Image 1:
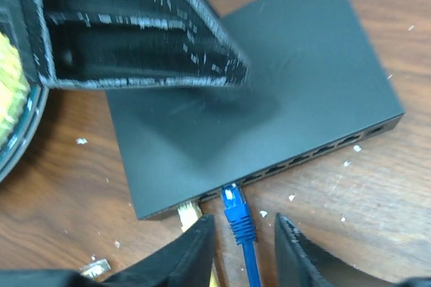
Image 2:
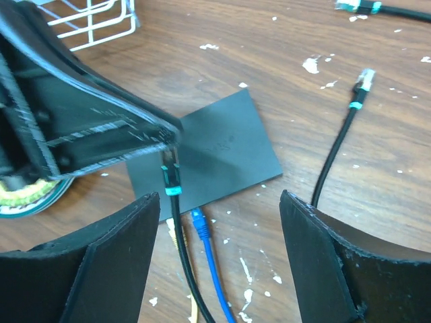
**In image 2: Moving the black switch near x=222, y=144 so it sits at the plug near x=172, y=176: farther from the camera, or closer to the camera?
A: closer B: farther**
A

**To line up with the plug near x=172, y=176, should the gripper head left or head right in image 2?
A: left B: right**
A

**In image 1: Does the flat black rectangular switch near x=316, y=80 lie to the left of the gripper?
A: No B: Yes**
A

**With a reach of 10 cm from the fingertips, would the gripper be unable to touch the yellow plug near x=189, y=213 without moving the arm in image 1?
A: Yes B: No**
B

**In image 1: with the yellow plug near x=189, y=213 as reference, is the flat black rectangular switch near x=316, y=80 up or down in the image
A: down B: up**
B

